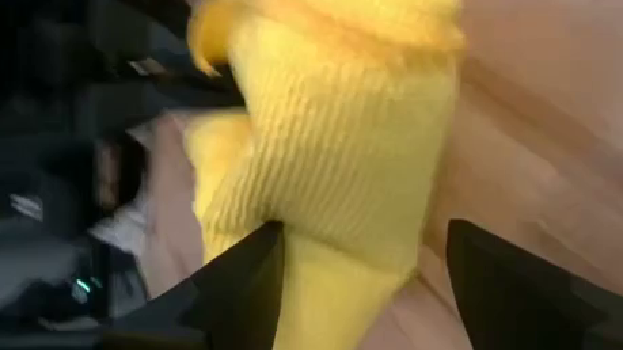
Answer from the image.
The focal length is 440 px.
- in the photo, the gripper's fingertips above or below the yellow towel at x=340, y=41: Below
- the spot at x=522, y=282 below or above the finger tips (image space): Below
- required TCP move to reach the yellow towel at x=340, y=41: Left by 0.008 m, up by 0.047 m and forward by 0.008 m
